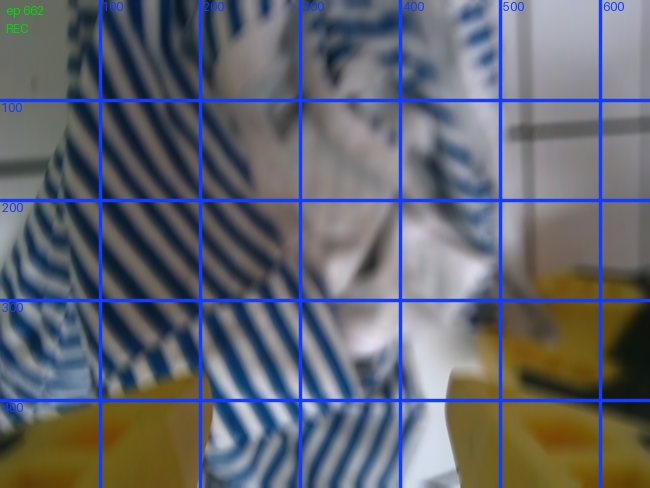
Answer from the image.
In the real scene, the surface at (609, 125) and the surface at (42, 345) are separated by 322 mm, point to point.
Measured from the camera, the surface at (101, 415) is 71 mm away.
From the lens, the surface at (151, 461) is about 64 mm away.
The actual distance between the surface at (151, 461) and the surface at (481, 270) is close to 147 mm.
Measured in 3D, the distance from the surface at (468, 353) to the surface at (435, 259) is 89 mm.
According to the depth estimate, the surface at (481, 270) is 173 mm from the camera.
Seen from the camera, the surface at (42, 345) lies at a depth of 154 mm.
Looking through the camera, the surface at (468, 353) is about 232 mm away.
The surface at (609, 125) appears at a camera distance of 247 mm.
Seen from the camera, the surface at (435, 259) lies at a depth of 173 mm.
